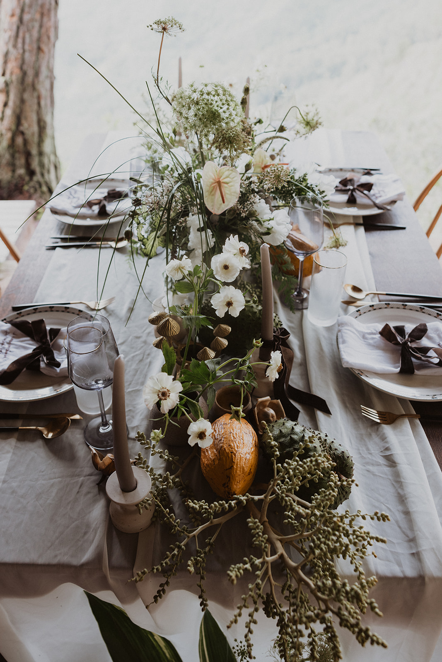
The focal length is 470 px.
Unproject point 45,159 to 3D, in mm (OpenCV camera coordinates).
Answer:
(-1287, -1264, 3445)

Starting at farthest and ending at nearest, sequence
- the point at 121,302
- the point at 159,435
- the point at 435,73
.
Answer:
the point at 435,73 > the point at 121,302 > the point at 159,435

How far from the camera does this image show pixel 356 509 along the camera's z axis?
2.41ft

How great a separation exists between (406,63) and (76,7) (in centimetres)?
293

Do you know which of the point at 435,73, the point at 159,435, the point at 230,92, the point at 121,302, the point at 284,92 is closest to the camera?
the point at 159,435

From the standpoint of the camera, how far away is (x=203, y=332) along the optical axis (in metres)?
0.95

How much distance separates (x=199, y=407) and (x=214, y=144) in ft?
1.66

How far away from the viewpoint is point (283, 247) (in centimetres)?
111

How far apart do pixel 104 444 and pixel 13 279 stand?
65 cm

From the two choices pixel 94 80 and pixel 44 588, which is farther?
pixel 94 80

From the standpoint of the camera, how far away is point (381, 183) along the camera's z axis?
5.19 ft

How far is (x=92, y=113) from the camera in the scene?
4.23 m

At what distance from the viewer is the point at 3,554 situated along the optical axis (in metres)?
0.68

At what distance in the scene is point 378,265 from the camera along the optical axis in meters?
1.30

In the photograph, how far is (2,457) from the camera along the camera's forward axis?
82 cm

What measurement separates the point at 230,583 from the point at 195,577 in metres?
0.05

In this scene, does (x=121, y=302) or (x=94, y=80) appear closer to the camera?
(x=121, y=302)

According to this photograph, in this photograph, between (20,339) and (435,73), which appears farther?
(435,73)

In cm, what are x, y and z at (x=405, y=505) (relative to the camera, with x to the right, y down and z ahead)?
(29, 28, 74)

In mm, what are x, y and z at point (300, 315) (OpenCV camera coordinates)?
(194, -39, 1146)

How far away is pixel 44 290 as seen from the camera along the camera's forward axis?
48.0 inches

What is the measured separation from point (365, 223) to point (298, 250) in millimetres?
470

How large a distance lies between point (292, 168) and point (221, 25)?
3.75 m
